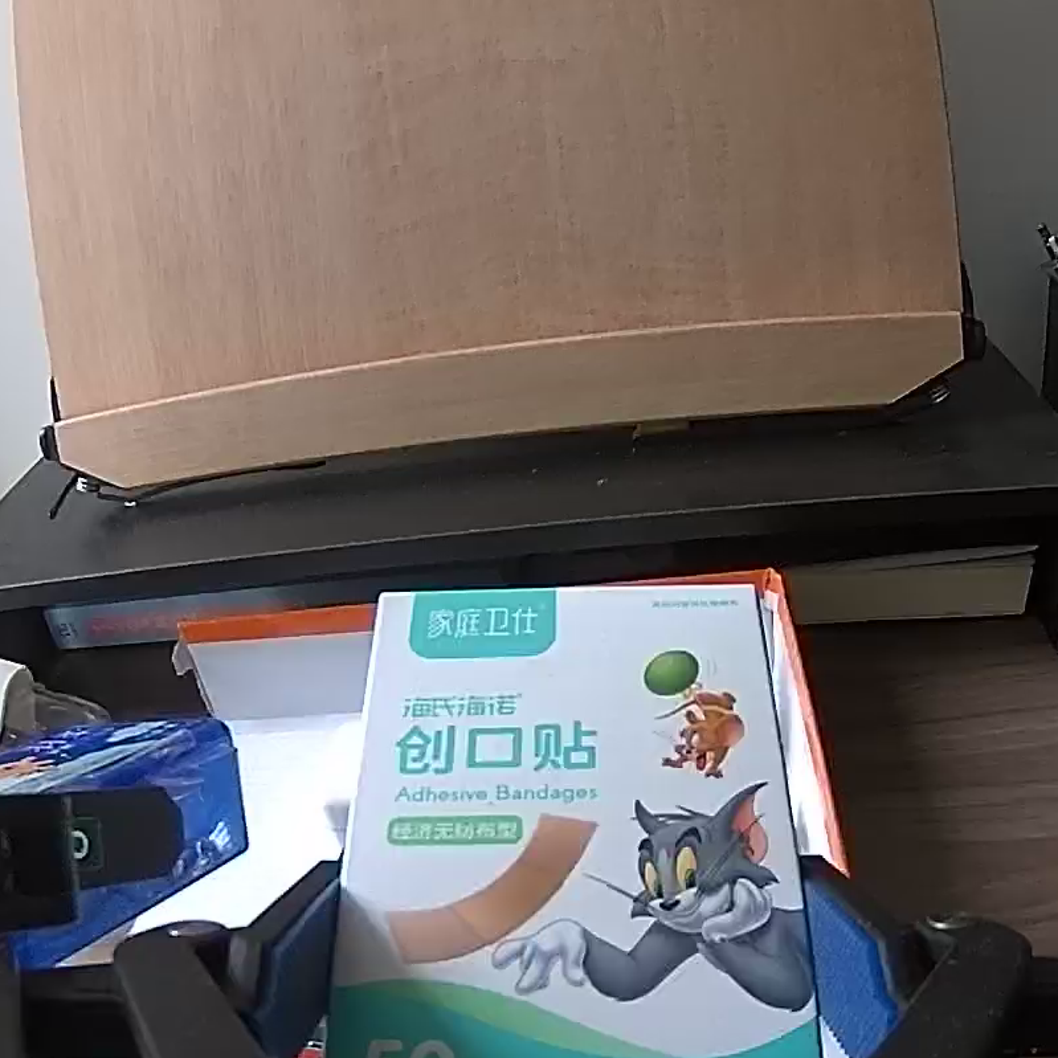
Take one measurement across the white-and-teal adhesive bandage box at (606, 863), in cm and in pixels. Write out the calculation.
Physical size ≈ 6.2 cm
Edge pixels: (346, 865), (796, 862)
Size in pixels = √((796 - 346)² + (865 - 862)²) = 450 px
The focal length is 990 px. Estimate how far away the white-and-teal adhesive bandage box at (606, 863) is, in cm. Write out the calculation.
Distance from the camera = focal length × physical size / size in pixels = 990 × 6.2 / 450 = 13.6 cm
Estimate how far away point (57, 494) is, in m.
0.433
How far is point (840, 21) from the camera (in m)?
0.318
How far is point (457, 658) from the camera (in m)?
0.156
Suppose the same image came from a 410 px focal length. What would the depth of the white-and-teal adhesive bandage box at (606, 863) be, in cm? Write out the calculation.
Distance from the camera = focal length × physical size / size in pixels = 410 × 6.2 / 450 = 5.6 cm
